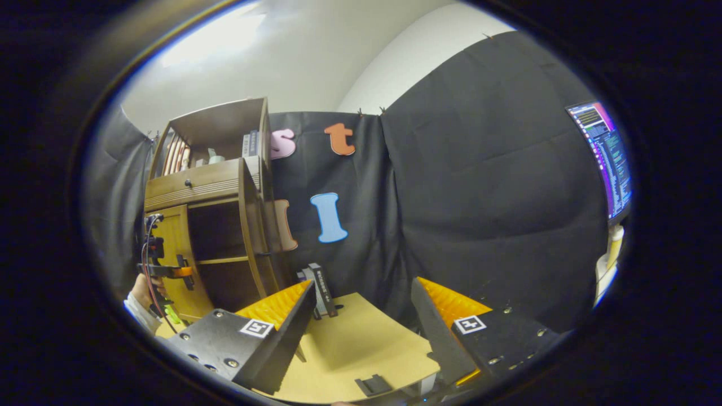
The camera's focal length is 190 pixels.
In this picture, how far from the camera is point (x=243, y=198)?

approximately 26.0 centimeters

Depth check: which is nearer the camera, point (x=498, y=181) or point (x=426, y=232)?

point (x=498, y=181)

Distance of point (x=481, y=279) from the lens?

approximately 57.1 centimeters

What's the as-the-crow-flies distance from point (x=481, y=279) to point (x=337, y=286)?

approximately 70.4 centimeters

